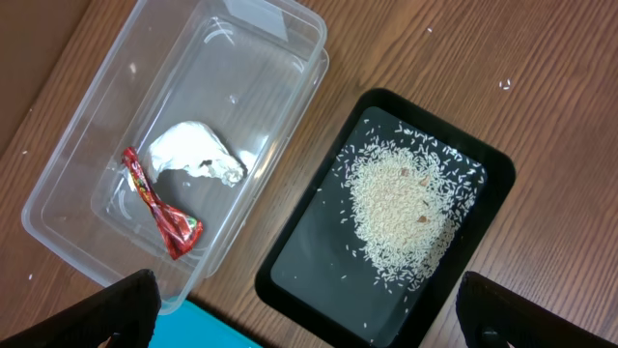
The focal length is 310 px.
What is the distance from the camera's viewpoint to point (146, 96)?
15.31 inches

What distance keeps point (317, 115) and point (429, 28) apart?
17.3 cm

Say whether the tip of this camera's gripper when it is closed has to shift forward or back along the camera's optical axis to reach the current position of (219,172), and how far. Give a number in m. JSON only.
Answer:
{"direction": "forward", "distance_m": 0.267}

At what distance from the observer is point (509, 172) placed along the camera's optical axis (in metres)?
0.357

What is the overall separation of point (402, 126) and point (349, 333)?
0.838 ft

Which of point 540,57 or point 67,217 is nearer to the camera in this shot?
point 67,217

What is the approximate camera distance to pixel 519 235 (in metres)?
0.362

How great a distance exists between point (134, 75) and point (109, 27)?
134 millimetres

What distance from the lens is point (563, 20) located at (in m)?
0.368

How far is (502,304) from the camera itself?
73mm

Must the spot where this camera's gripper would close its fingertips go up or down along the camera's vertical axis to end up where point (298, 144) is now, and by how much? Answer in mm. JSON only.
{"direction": "up", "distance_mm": 70}

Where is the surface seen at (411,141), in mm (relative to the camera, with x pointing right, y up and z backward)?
(126, 37, -375)

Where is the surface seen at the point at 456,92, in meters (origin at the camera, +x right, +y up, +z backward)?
(0.180, 0.096, -0.374)

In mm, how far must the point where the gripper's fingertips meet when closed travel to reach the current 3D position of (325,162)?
293

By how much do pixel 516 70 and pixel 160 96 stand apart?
0.437 metres

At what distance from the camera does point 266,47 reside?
1.280ft

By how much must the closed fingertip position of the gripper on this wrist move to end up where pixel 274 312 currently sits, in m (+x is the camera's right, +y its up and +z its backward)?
(-0.039, -0.136, -0.288)

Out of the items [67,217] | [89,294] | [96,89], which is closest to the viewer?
[96,89]

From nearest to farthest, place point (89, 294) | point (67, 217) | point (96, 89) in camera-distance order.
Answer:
point (96, 89), point (67, 217), point (89, 294)

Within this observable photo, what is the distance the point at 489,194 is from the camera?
0.364 metres

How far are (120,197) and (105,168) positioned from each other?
1.60 inches

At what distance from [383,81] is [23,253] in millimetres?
522

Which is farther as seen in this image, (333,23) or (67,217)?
(333,23)

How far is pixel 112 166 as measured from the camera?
1.288 feet

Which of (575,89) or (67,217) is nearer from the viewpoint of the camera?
(67,217)

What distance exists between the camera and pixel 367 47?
38.6 cm

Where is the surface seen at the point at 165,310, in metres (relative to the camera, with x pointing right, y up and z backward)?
(-0.129, -0.127, -0.286)
